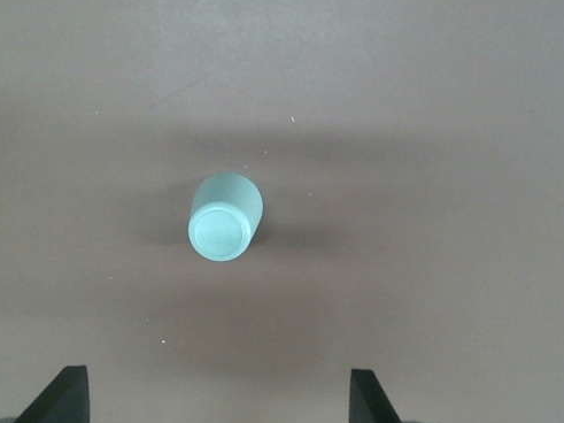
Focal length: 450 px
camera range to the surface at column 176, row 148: 17.8 in
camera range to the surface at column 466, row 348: 21.0 in
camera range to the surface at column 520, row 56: 17.2 in
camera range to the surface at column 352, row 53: 17.0 in
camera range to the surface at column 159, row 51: 16.7 in
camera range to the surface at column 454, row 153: 18.2 in
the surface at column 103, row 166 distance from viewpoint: 17.9 in
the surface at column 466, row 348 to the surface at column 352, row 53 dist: 14.3 in
